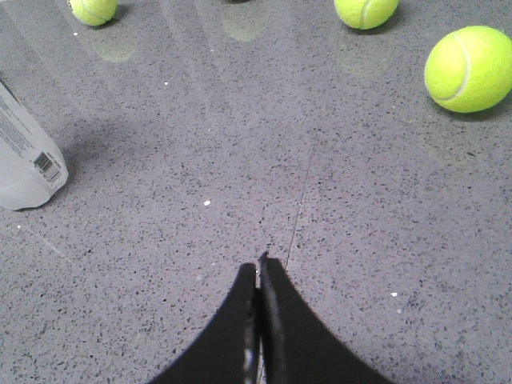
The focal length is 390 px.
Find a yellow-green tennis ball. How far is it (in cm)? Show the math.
Location: (468, 67)
Endpoints: (468, 26), (468, 112)
Size in the image = 112 - 26 = 86 px
Real size ≈ 6.5 cm
Distance = focal length · real size / size in the image = 390 · 6.5 / 86 = 29.5 cm
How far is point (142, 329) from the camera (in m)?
0.27
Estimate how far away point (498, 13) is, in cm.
41.2
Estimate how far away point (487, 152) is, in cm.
30.1
